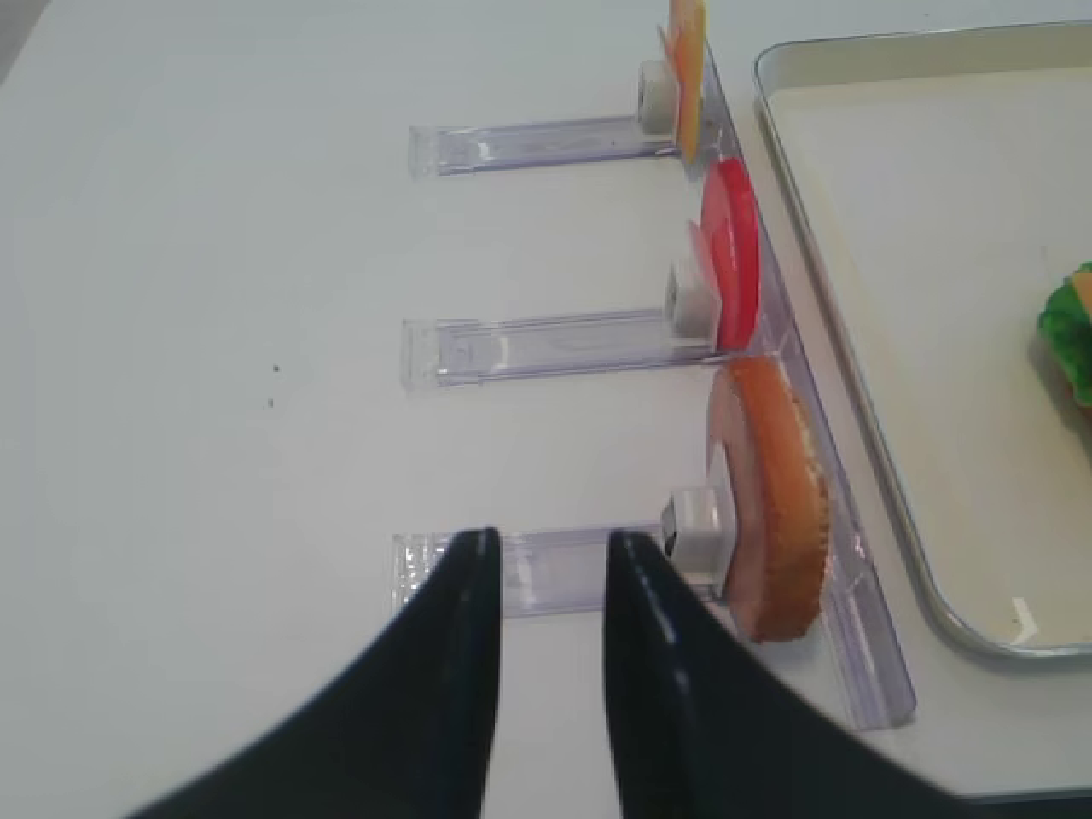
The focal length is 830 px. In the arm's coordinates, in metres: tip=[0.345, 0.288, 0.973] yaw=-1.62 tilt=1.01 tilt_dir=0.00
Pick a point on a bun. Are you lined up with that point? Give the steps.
Bun: pixel (756, 413)
Spot straight below the gripper: (600, 814)
Gap right in the image ≈ 0.057 m
Gap up in the image ≈ 0.096 m
Image right, in the arm's axes = (cos(yaw), sin(yaw)) = (cos(-1.62), sin(-1.62)) = (-0.049, -0.999)
Image up, in the arm's axes = (-sin(yaw), cos(yaw)) = (0.999, -0.049)
Move = gap right · image right + gap up · image up = 0.057 · (-0.049, -0.999) + 0.096 · (0.999, -0.049) = (0.093, -0.062) m
Goal = tip + move = (0.345, 0.288) + (0.093, -0.062) = (0.438, 0.226) m
Length of the move = √(0.093² + (-0.062)²) = 0.112 m
Lined up (within 0.02 m)? 0.112 ≥ 0.02, so no
